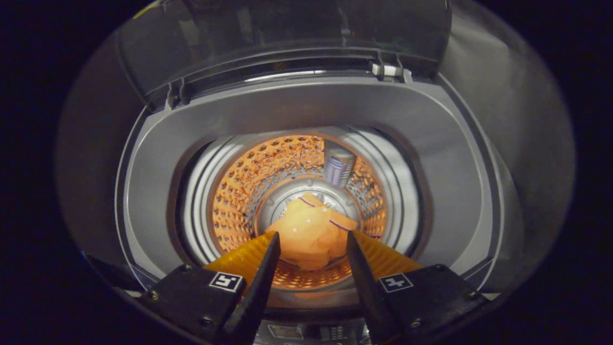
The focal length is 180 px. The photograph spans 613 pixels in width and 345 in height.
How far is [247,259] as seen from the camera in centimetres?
10.3

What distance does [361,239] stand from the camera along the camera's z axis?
0.133 metres

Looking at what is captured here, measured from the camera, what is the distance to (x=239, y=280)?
6.8 centimetres

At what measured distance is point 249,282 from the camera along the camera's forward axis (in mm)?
75

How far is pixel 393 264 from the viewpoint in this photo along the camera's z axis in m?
0.088

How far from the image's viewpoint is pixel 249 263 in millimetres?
97

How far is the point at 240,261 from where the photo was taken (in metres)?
0.098
